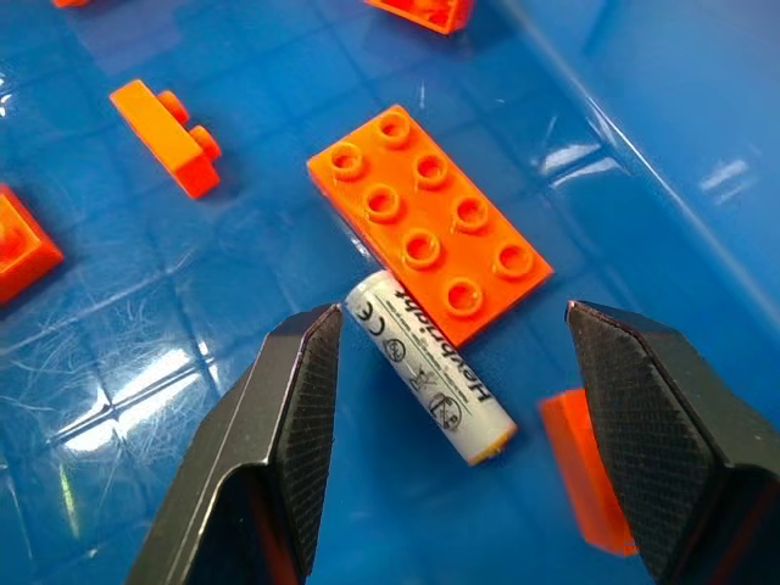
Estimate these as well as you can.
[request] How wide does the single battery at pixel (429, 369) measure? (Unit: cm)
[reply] 1.3 cm
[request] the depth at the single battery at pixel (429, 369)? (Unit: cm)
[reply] 10.6 cm
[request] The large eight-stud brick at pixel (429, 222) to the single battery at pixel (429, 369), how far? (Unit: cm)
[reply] 3.6 cm
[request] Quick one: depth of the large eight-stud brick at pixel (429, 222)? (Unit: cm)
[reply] 11.7 cm
